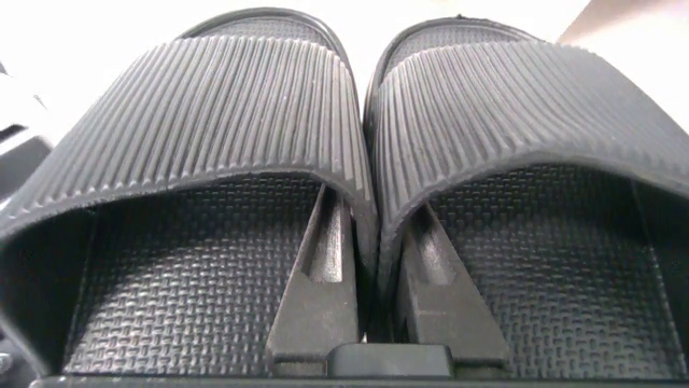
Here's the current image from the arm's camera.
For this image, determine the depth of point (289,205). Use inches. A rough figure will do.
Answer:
4 in
